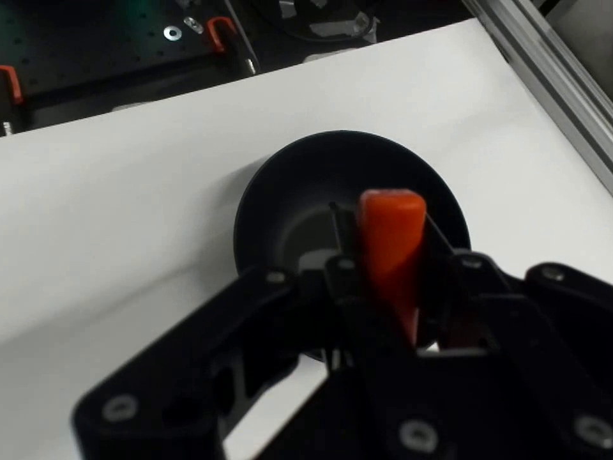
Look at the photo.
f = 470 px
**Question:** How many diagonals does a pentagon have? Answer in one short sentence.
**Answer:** A pentagon has five diagonals.

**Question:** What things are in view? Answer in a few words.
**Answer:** Black bowl, orange object, gripper, white surface, washer

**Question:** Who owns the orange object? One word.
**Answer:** Unknown

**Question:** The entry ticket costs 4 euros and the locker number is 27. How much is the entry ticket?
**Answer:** The entry ticket costs 4 euros.

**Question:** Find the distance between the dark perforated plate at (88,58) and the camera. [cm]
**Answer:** 55.6 cm.

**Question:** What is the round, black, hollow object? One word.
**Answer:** Bowl

